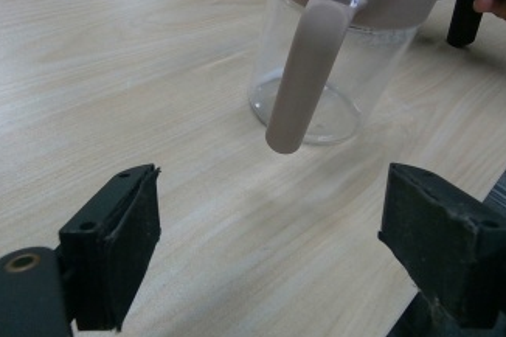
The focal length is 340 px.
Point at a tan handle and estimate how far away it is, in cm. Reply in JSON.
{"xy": [326, 17], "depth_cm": 12.5}
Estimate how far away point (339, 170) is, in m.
0.196
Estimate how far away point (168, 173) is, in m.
0.176
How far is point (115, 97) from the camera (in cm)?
20.8
